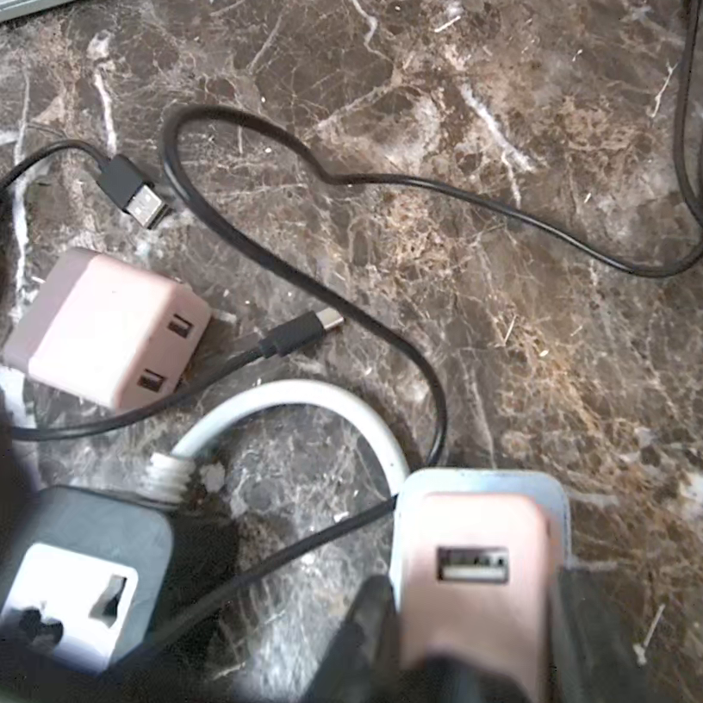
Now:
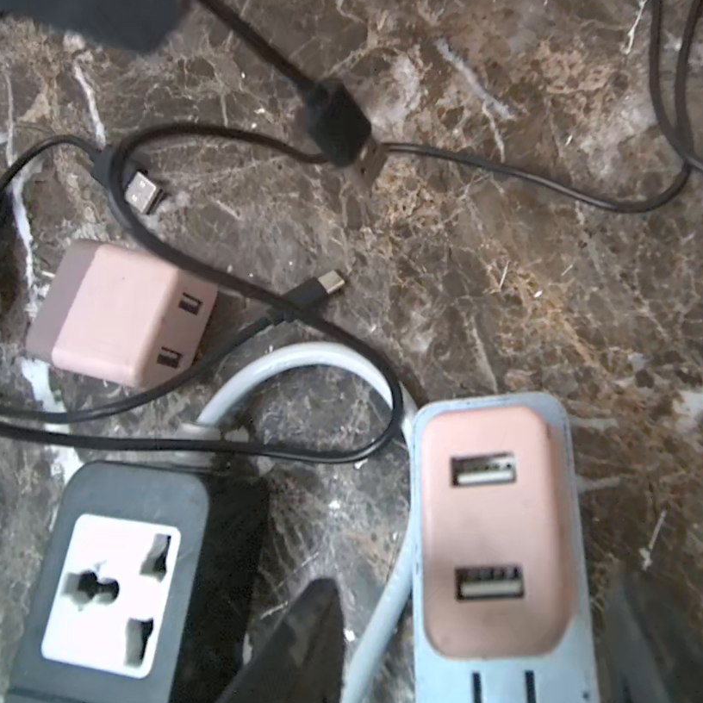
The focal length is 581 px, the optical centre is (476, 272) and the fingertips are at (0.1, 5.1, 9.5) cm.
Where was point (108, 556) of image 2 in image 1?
[56, 593]
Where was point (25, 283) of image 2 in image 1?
[13, 286]
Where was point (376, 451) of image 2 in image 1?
[358, 504]
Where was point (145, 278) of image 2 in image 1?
[137, 293]
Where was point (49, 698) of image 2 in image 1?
out of view
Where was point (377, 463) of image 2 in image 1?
[358, 518]
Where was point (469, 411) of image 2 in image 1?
[464, 492]
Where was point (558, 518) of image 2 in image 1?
[550, 629]
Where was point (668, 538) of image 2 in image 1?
[665, 636]
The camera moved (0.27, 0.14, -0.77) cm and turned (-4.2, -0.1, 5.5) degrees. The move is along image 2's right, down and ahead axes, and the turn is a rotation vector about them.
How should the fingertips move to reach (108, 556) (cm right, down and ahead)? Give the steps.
Same point in image 1: (56, 593)
Lens distortion: small
Corrected for the turn = (56, 593) rotated by (4.2, 0.1, -5.5) degrees = (103, 576)
Shift in y = 576 − 556 = 20 px
Pixels from centre = 576 − 272 = 304 px
Depth = (focal length × move down − pixels from centre × move ahead) ÷ shift = (581 × 0.14 − 304 × (-0.77)) ÷ 20 = (81.34 − (-234.08)) ÷ 20 = 315.42 ÷ 20 = 15.8 cm
Right of the camera ≈ -10.1 cm
Down from the camera ≈ 7.2 cm
Offset = (right, down, depth) − fingertips = (-10.1, 7.2, 15.8) − (0.1, 5.1, 9.5) = (-10.2, 2.1, 6.3) cm
Would the fingertips close on that exact spot? no
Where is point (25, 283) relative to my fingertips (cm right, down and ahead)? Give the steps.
Same point in image 1: (13, 286)
Lens distortion: small
Corrected for the turn = (13, 286) rotated by (4.2, 0.1, -5.5) degrees = (17, 288)
Shift in x = 17 − 25 = -8 px, too small to triangulate
Estimated depth ≈ 23.1 cm
Right of the camera = (x − centre x) × depth ÷ focal length = (25 − 476) × 23.1 ÷ 581 = -17.9 cm
Down from the camera = (y − centre y) × depth ÷ focal length = (283 − 272) × 23.1 ÷ 581 = 0.4 cm
Offset = (right, down, depth) − fingertips = (-17.9, 0.4, 23.1) − (0.1, 5.1, 9.5) = (-18.0, -4.7, 13.6) cm
Would the fingertips close on that exact spot? no
